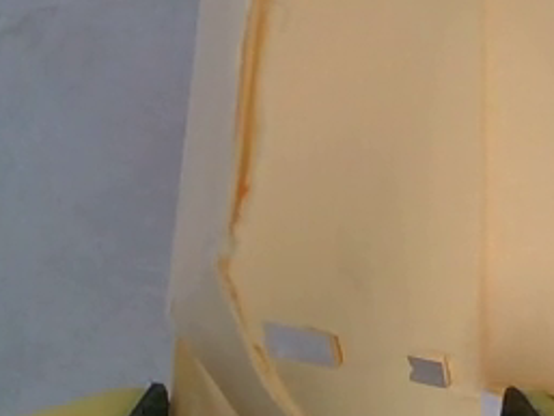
Is the point at (160, 147) less than 90 mm out from the lens?
(A) Yes (B) No
B
Of the two, the point at (37, 100) and the point at (404, 184), which one is farther back?
(A) the point at (37, 100) (B) the point at (404, 184)
A
Give the 3D distance separating the point at (37, 100) and the point at (404, 184).
(A) 192 mm (B) 134 mm (C) 66 mm (D) 94 mm
D
Which one is less deep in the scene, the point at (442, 149) or the point at (31, 52)?
(A) the point at (442, 149) (B) the point at (31, 52)
A
Estimate depth: the point at (46, 296).
(A) 191 mm (B) 359 mm
A
